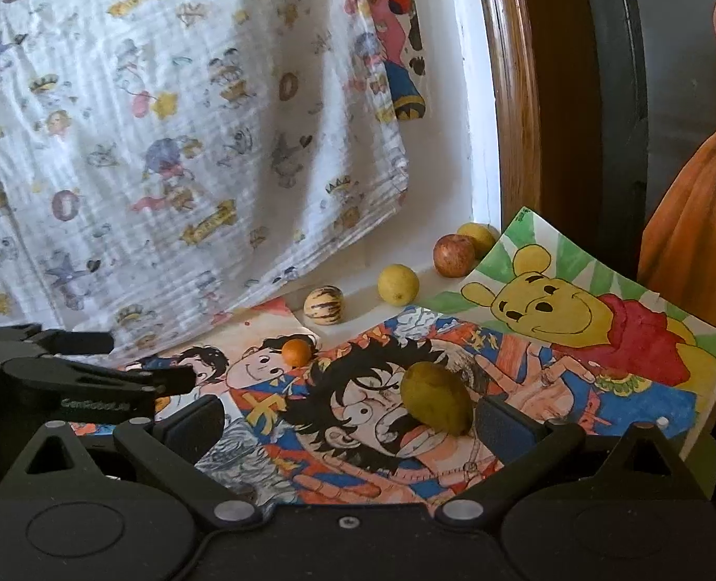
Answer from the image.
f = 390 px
closer: the green mango at x=436, y=399 or the striped fruit at x=324, y=305 = The green mango
closer: the cartoon drawing at x=528, y=363 or the small orange fruit at x=297, y=352 = The cartoon drawing
closer: the surface at x=611, y=342 or the surface at x=104, y=67 = The surface at x=104, y=67
